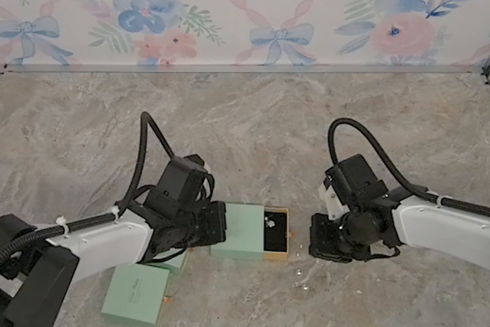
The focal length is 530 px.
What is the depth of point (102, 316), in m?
0.86
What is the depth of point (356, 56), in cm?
125.6
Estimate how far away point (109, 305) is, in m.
0.86
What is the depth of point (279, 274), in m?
0.93
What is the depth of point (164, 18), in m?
1.17
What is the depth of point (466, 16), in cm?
115.8
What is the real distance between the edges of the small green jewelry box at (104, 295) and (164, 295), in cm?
9.9
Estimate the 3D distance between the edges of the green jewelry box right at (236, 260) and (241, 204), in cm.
10.5
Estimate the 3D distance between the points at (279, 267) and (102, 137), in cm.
45.1
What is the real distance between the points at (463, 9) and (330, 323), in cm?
72.7
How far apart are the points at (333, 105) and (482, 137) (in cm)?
31.3
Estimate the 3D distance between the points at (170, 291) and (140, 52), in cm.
57.0
